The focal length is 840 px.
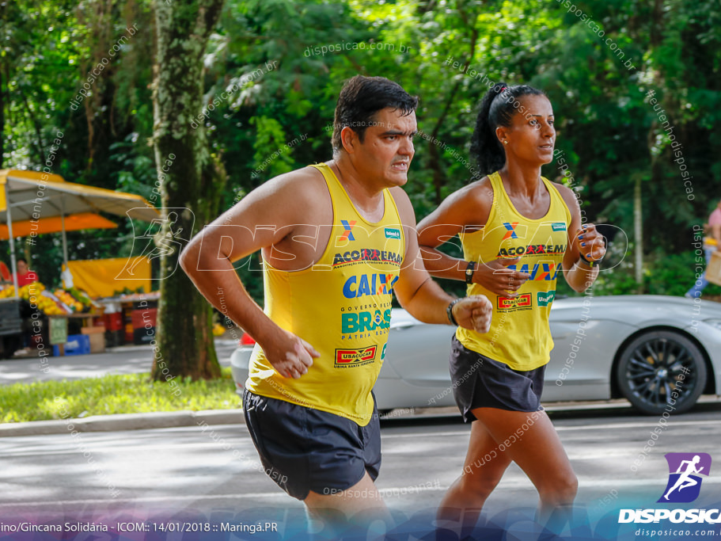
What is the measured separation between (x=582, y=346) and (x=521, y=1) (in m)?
8.71

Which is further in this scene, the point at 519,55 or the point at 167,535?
the point at 519,55

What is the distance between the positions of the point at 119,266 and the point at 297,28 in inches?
314

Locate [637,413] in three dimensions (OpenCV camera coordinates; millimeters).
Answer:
(2292, 1178, 6927)

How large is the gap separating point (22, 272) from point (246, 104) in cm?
658

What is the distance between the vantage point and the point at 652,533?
2.86m

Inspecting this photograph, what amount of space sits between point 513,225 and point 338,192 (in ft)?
3.16

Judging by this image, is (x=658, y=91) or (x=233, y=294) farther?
(x=658, y=91)

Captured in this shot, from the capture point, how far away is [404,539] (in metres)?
2.67

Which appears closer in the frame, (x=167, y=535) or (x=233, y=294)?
(x=233, y=294)

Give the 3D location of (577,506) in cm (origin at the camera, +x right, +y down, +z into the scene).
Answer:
(76, 82, 292)

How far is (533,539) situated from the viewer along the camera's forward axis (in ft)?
9.03

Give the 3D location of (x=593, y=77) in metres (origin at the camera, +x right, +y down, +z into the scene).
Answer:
(3.47, -2.88, 12.50)

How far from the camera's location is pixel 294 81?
341 inches

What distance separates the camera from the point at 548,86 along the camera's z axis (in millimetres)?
11991

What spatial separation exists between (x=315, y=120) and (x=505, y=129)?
7.37 meters

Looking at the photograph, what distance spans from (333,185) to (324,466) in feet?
2.58

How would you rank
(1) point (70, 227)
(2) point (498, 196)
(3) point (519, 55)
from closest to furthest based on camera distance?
(2) point (498, 196), (3) point (519, 55), (1) point (70, 227)

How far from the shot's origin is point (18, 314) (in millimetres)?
13009

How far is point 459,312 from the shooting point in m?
2.63

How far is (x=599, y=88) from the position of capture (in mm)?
12751

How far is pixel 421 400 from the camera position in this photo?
6692 millimetres

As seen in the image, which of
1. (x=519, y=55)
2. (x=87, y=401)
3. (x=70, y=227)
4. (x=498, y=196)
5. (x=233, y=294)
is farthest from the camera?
(x=70, y=227)
